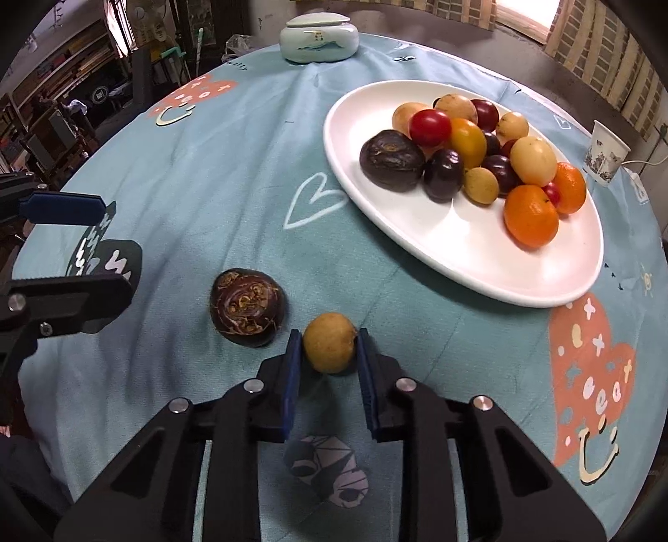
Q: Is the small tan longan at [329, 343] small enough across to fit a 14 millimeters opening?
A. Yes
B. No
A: B. No
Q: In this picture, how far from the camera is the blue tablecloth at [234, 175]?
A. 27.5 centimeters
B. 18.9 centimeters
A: B. 18.9 centimeters
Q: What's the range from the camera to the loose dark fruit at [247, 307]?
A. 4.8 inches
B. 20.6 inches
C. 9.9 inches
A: A. 4.8 inches
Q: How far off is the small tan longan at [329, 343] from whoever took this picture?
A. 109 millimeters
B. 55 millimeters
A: A. 109 millimeters
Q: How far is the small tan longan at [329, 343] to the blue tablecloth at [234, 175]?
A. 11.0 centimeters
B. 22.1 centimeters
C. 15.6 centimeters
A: C. 15.6 centimeters
